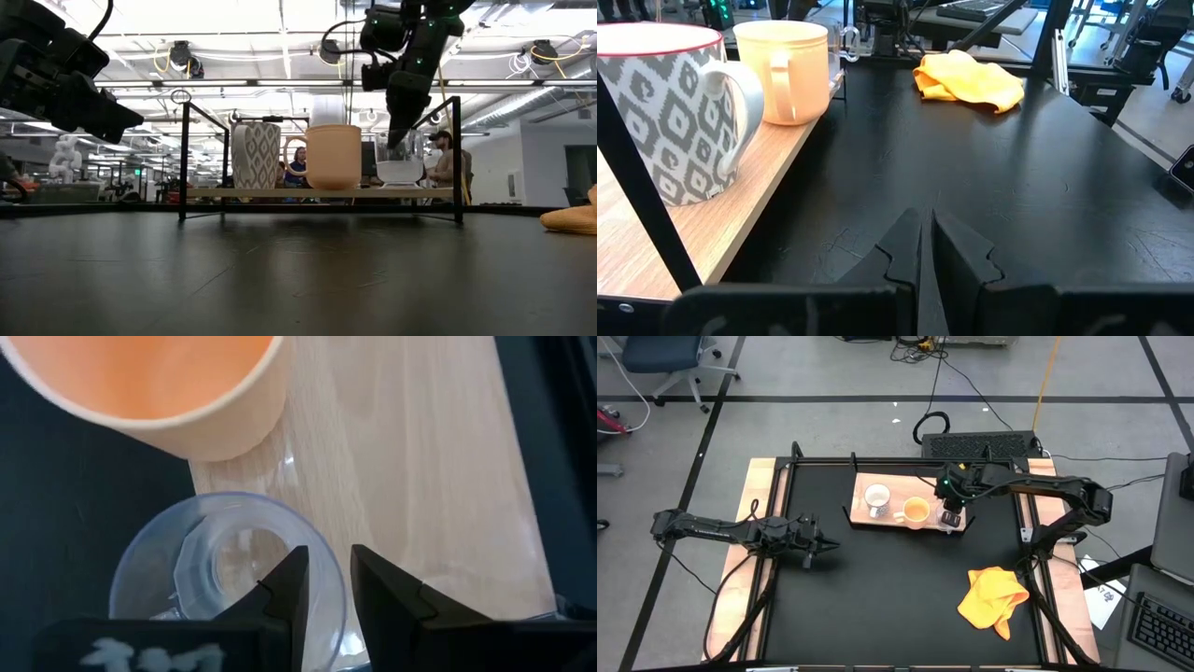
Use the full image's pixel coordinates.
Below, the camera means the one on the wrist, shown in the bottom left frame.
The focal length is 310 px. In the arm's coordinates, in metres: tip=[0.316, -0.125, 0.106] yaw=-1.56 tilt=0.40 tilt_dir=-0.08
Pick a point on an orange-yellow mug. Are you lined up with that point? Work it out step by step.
Orange-yellow mug: pixel (158, 384)
Going straight down, the gripper lands at: (315, 544)
Error right in the picture ≈ -0.086 m
Error up in the picture ≈ 0.088 m
Picture right, in the arm's axes = (cos(yaw), sin(yaw)) = (cos(-1.56), sin(-1.56)) = (0.011, -1.000)
Picture up, in the arm's axes = (-sin(yaw), cos(yaw)) = (1.000, 0.011)
Move = error right · picture right + error up · picture up = -0.086 · (0.011, -1.000) + 0.088 · (1.000, 0.011) = (0.087, 0.087) m
Goal = tip + move = (0.316, -0.125) + (0.087, 0.087) = (0.403, -0.038) m
Length of the move = √(0.087² + 0.087²) = 0.123 m
Lined up (within 0.02 m)? 0.123 ≥ 0.02, so no
